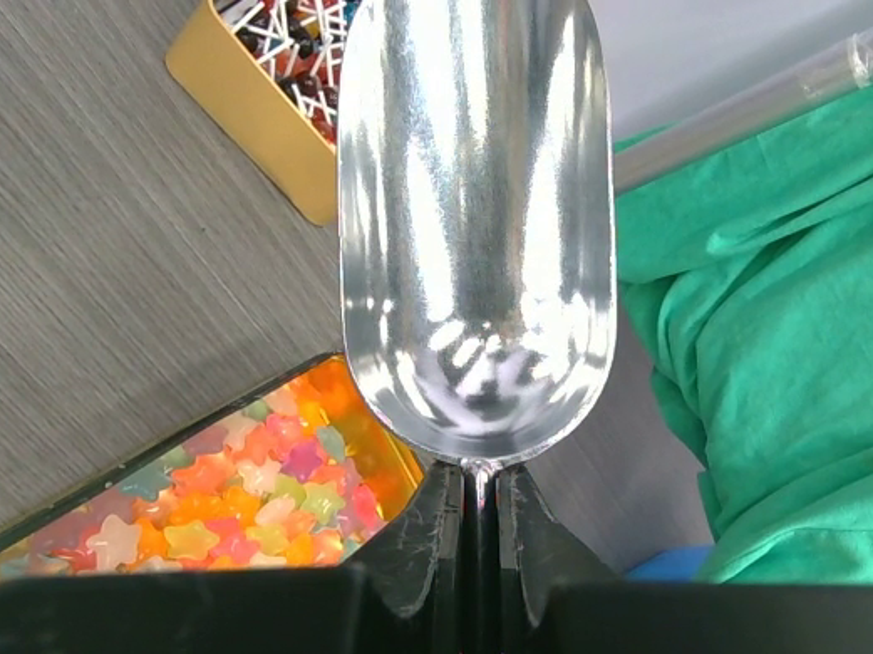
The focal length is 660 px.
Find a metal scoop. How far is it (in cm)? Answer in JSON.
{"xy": [478, 185], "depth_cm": 13.9}
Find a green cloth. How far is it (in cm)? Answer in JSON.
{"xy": [826, 275], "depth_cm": 35.8}
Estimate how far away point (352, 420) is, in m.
0.339
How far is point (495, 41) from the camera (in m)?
0.131
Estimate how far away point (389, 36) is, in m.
0.131
